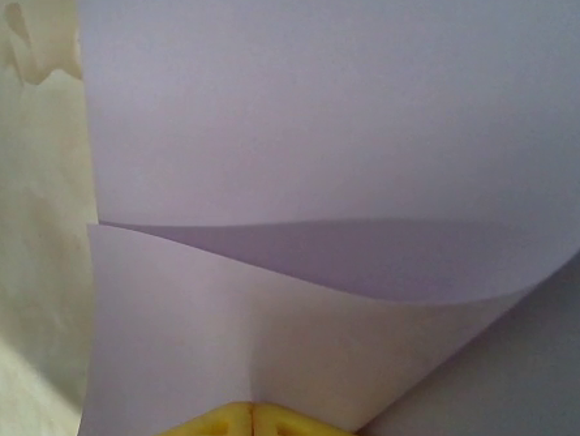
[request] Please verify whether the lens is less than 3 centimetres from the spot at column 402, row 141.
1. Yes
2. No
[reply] 2.
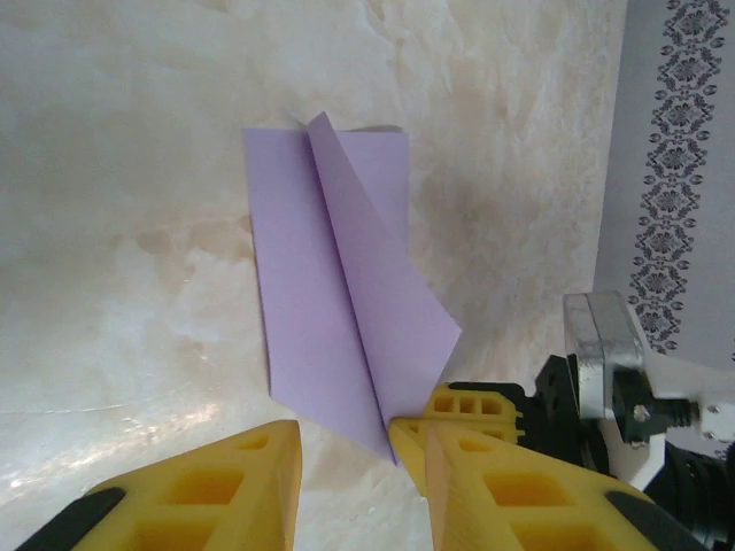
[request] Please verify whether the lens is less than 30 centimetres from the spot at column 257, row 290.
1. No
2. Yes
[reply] 2.
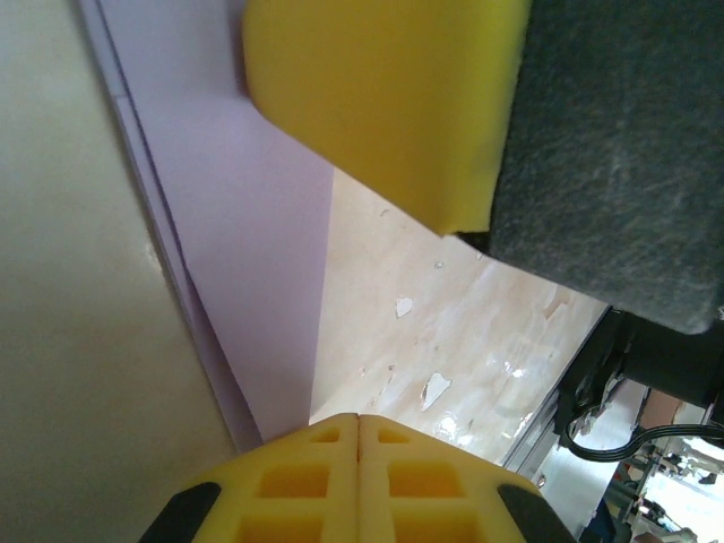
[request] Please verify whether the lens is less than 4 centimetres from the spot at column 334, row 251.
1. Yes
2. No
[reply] 2.
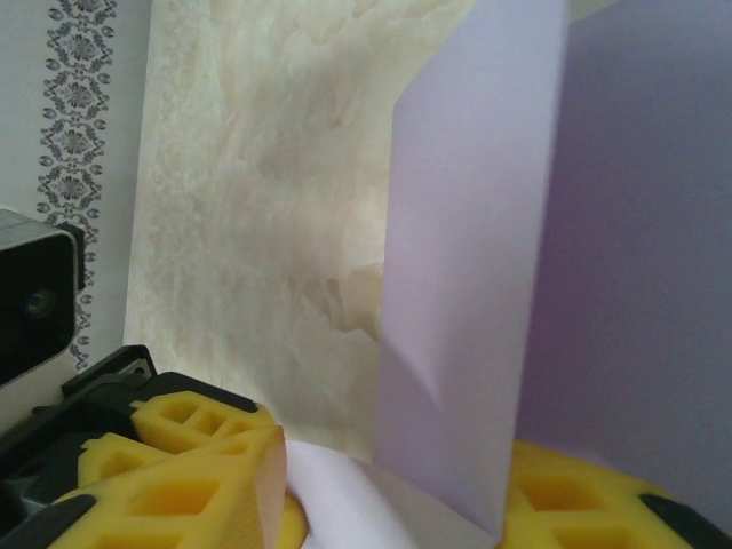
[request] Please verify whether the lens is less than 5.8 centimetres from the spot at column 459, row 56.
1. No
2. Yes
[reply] 1.
